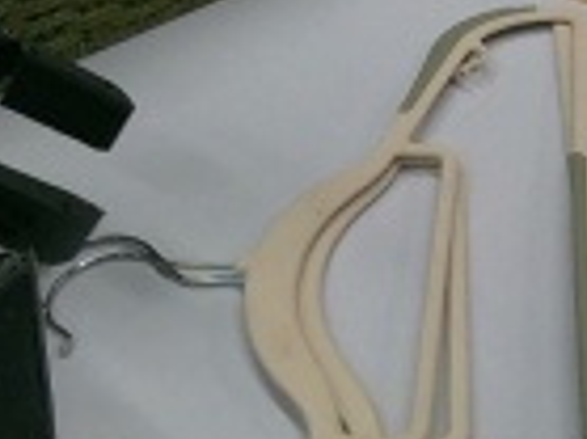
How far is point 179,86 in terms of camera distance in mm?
453

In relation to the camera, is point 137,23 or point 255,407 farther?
point 137,23

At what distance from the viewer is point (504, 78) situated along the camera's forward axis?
1.417 ft

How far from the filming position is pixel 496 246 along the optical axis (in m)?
0.340

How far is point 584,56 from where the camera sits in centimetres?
43.1

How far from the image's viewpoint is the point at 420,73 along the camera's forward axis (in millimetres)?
438

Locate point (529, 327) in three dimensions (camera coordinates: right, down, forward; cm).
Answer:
(8.1, 3.7, 30.7)

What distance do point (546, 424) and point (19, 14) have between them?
314 mm

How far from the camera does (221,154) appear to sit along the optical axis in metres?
0.405

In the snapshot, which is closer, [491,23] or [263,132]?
[263,132]

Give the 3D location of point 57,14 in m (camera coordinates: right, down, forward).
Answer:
(-0.114, -0.100, 0.462)

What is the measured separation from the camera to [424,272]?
334 mm

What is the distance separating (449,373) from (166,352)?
9.6 centimetres

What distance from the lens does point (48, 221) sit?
0.907ft

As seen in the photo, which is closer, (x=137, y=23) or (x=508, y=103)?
(x=508, y=103)

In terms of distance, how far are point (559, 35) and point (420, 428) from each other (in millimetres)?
253

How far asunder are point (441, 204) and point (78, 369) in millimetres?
149
